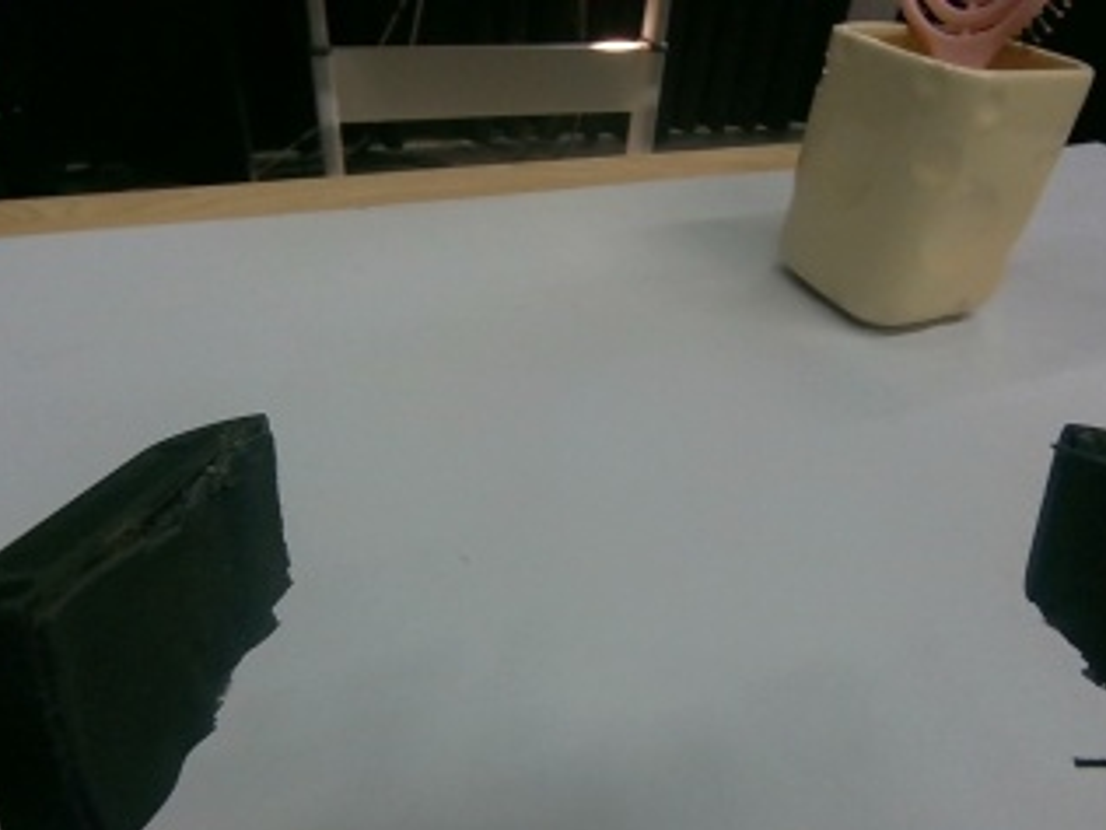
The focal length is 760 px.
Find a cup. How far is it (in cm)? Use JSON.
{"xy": [932, 166], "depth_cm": 28.7}
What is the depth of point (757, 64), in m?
2.355
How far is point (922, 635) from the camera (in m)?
0.208
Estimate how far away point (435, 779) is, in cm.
16.5
